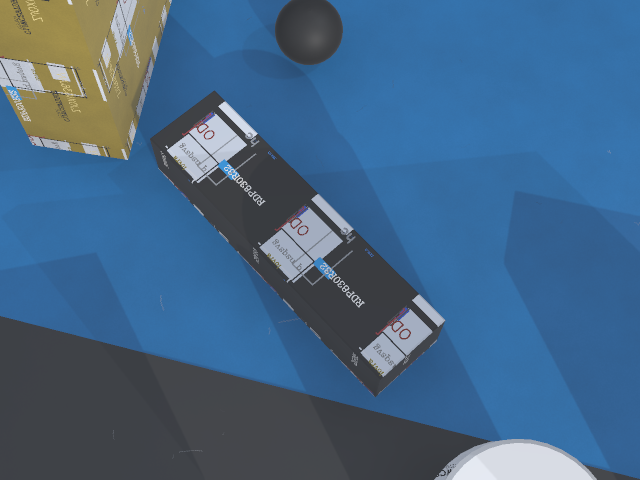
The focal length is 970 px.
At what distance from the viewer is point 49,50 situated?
1.501ft

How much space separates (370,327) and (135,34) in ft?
0.671

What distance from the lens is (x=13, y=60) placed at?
472mm

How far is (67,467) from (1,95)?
0.224 meters

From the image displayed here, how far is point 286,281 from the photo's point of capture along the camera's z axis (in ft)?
1.601

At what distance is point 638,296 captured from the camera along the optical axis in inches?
20.74

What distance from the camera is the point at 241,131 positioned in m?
0.520

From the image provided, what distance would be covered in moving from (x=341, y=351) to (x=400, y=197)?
0.338 feet

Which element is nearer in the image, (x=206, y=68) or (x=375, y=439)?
(x=375, y=439)

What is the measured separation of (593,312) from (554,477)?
168 millimetres

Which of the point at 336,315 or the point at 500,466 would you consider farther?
the point at 336,315

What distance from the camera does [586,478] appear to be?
0.374m

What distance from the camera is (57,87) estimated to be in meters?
0.489

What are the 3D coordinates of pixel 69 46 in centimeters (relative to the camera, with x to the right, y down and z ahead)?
(-11.6, -9.0, 45.1)

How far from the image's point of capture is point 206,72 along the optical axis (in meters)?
0.577

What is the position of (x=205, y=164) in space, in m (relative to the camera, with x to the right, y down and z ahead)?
(-0.060, -0.040, 0.512)

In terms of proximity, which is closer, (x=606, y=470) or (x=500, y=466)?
(x=500, y=466)

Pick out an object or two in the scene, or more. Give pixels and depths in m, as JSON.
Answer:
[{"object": "box", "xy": [297, 242], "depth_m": 0.495}]
